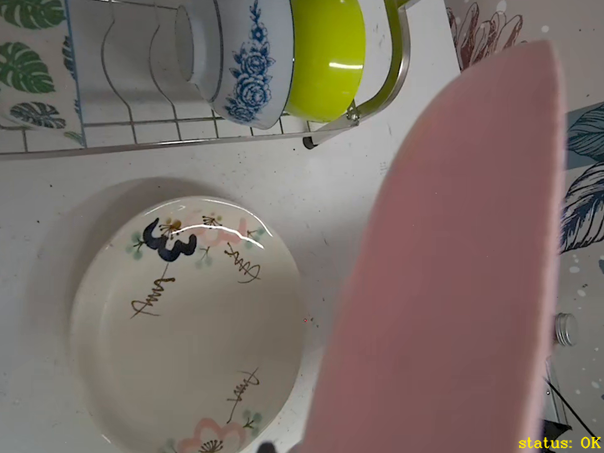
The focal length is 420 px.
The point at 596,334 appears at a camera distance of 69.6 cm.
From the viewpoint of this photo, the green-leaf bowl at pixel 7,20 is 18.6 cm away.
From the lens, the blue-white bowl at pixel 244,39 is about 26.7 cm away.
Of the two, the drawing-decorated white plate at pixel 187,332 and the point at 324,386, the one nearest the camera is the point at 324,386.
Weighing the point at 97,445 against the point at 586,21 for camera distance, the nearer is the point at 97,445.
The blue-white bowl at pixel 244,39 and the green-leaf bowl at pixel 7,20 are 12.6 cm apart.
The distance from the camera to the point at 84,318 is 29.0 cm.
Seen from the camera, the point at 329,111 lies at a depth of 34.4 cm.
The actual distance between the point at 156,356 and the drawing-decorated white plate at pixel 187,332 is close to 2.9 cm.
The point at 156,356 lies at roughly 32.5 cm from the camera.
